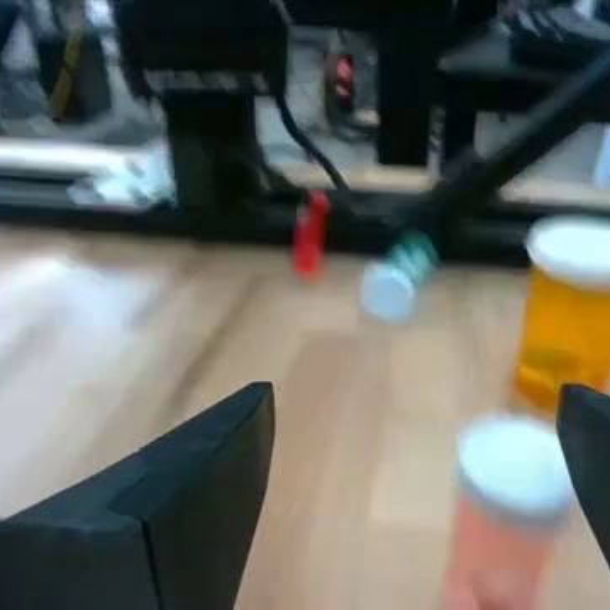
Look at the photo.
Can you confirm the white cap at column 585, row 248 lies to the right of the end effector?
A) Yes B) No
A

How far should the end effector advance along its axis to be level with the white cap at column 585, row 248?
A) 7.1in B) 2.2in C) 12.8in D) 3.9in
D

